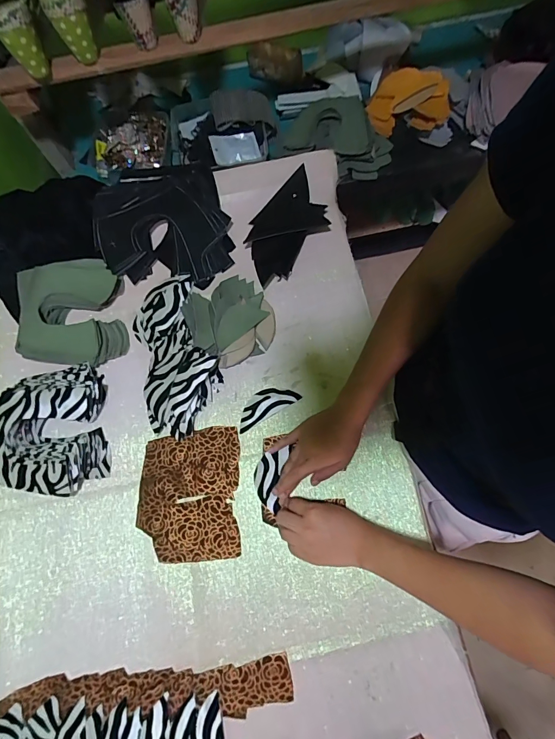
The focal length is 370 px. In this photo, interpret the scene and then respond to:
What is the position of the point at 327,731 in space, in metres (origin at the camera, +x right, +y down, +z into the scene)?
(0.060, 0.435, 0.446)

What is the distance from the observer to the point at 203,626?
48.1 cm

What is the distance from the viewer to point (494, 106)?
31.12 inches

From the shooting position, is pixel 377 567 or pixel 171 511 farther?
pixel 171 511

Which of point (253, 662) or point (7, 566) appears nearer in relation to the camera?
point (253, 662)

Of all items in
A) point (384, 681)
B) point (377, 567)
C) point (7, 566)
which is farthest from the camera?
point (7, 566)

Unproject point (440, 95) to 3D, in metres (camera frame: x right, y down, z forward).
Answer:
(0.349, -0.587, 0.795)

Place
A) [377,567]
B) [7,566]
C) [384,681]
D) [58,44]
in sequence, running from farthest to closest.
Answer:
[58,44] → [7,566] → [384,681] → [377,567]

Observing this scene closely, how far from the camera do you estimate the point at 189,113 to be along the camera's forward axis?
0.825 metres

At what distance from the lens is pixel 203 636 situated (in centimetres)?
47.9

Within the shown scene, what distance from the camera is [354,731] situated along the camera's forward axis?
0.446 metres

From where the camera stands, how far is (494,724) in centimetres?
105.8

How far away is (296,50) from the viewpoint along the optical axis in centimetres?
89.3

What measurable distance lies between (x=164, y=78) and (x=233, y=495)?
3.334 ft

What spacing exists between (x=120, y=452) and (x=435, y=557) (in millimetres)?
437

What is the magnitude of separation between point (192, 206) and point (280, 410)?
1.226ft

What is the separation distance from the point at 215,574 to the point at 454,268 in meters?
0.471

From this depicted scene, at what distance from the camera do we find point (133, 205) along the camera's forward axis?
62.4 cm

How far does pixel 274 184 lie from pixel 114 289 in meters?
0.334

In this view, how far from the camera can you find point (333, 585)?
49.0 centimetres

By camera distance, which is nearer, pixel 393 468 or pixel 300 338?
pixel 393 468

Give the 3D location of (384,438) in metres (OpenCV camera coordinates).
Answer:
(0.156, 0.101, 0.539)

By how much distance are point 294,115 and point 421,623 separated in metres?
0.994
